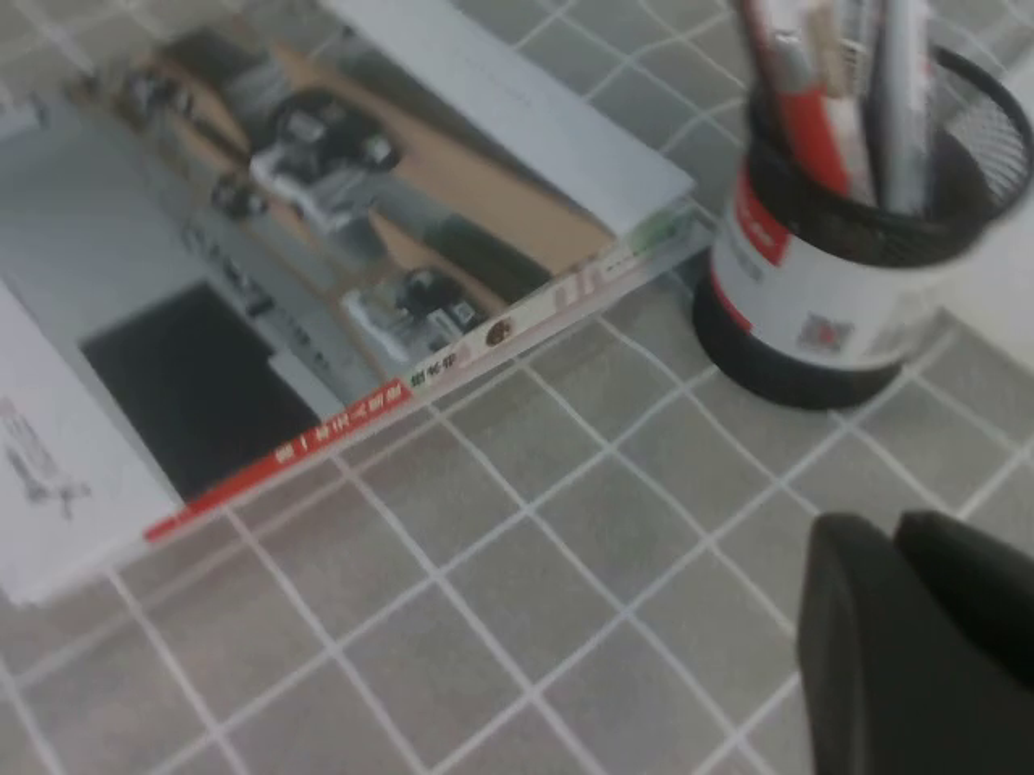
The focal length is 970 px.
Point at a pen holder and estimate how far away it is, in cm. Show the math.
Location: (816, 297)
Edges: (748, 148), (942, 283)
Size in the image = √((942 − 748)² + (283 − 148)²) = 236 px
True size ≈ 7.3 cm
Depth = focal length × true size ÷ size in the image = 970 × 7.3 ÷ 236 = 30.0 cm
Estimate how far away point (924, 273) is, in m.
0.30
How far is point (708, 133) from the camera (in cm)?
43.5
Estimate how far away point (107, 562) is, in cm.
29.2
